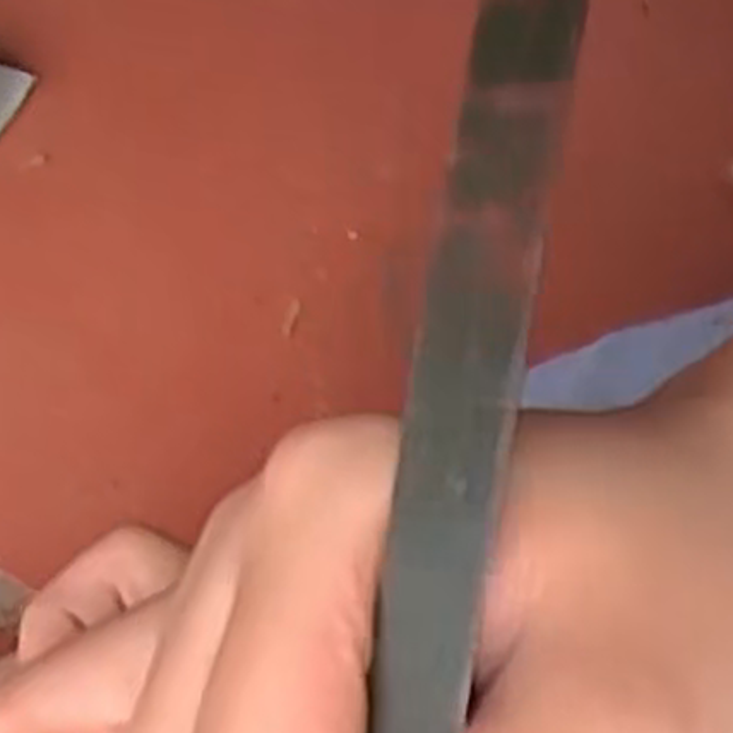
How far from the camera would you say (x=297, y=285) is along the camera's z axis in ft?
1.695

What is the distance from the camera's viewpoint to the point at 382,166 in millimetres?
545

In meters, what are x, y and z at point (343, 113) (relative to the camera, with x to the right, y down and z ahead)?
(-0.010, -0.112, 0.566)

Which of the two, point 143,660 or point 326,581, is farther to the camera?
point 143,660

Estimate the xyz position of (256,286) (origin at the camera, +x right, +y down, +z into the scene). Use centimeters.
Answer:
(-4.4, -3.2, 51.4)

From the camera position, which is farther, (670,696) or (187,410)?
(187,410)

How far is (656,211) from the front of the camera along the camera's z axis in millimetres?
559

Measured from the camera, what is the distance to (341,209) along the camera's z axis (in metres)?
0.533

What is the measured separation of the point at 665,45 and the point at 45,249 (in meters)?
0.292

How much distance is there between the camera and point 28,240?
526 millimetres

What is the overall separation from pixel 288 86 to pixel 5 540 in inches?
9.34

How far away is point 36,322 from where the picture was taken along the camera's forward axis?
50.6cm

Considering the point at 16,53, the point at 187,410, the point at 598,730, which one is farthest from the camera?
the point at 16,53

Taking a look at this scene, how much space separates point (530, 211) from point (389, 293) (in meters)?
0.363

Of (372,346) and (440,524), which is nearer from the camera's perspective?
(440,524)

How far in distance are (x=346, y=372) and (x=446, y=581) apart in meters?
0.347

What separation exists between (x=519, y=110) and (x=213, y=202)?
1.229ft

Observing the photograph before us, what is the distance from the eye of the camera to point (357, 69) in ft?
1.905

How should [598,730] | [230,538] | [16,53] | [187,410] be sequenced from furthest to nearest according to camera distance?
[16,53] → [187,410] → [230,538] → [598,730]

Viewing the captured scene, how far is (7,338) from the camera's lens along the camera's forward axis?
1.652ft

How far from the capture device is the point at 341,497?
0.162 m

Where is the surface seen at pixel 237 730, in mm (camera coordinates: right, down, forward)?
(-15, 41, 150)
